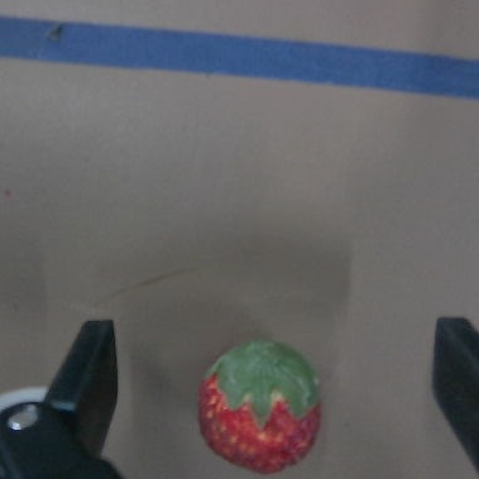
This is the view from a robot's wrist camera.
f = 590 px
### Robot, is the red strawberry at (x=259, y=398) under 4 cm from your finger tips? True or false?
True.

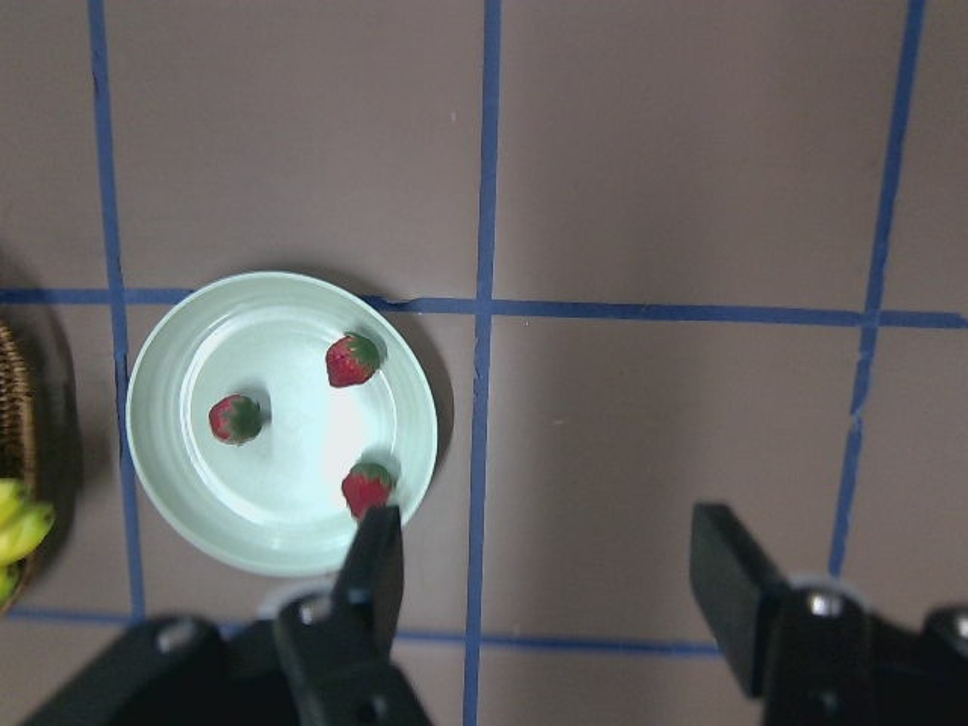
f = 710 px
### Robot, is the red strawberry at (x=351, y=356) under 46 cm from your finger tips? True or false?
True.

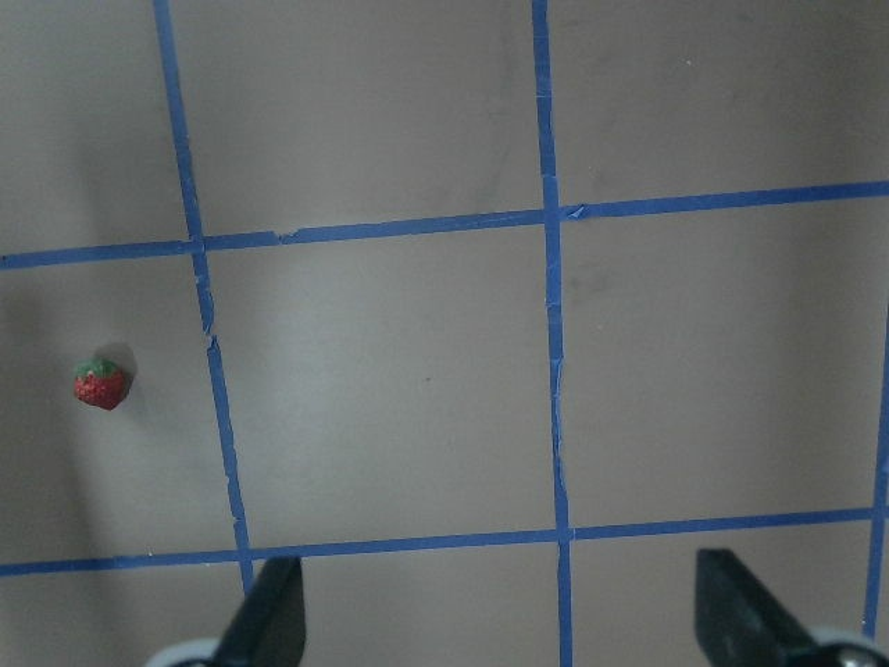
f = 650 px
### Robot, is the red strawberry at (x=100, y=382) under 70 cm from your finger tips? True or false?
True.

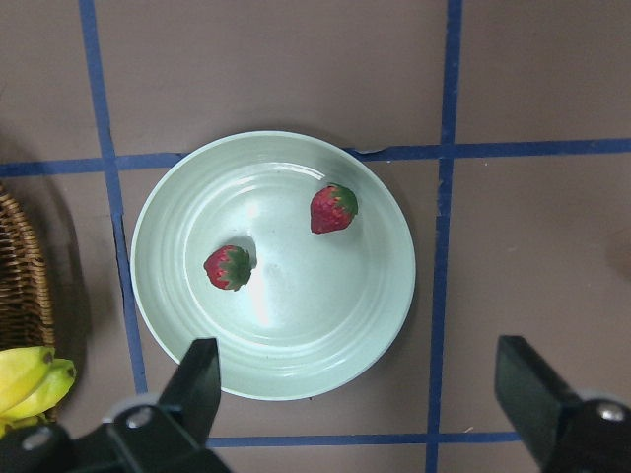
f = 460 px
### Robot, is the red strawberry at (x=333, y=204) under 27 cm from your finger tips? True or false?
True.

